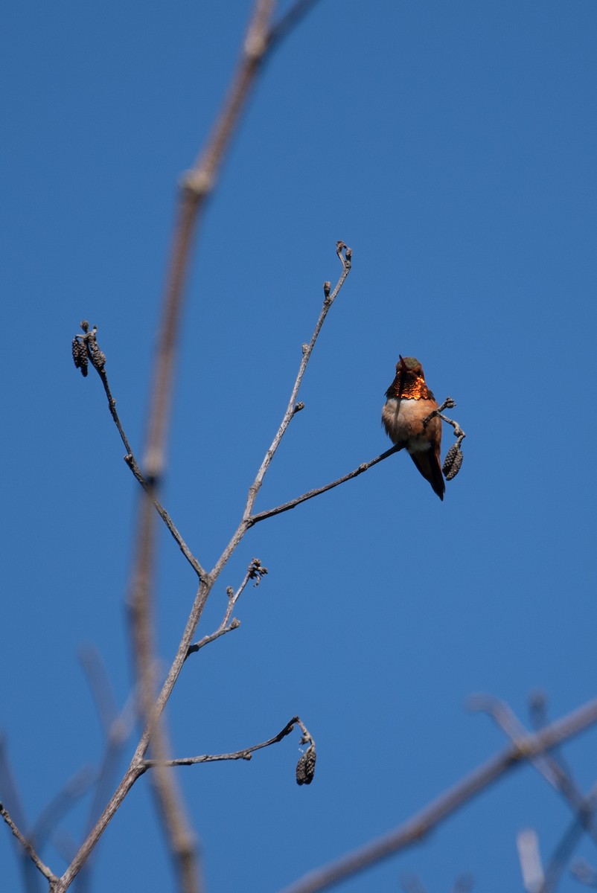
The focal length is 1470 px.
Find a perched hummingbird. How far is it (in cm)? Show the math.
Position in the image: (412, 417)
Edge pixels: (400, 358), (441, 497)
Span in pixels = √((441 − 400)² + (497 − 358)²) = 145 px
Real span ≈ 6.8 cm
Depth = focal length × real span ÷ span in pixels = 1470 × 6.8 ÷ 145 = 68.9 cm
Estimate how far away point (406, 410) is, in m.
0.679
